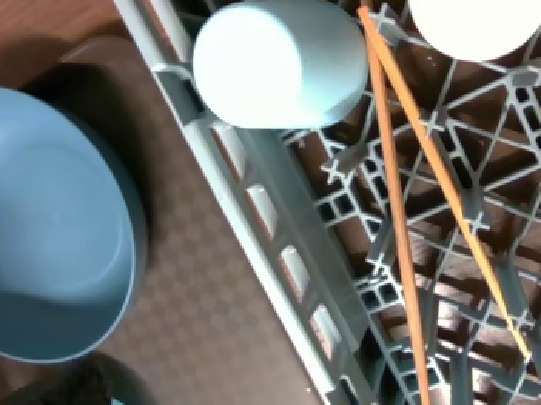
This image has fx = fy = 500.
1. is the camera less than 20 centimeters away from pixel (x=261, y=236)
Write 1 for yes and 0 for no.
0
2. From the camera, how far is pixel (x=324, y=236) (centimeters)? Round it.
33 centimeters.
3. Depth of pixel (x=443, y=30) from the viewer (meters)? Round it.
0.20 meters.
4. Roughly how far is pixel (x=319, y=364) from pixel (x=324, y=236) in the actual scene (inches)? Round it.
4 inches.
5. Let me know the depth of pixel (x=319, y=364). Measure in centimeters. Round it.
26 centimeters.
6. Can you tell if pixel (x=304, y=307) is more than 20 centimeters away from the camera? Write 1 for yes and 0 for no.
1
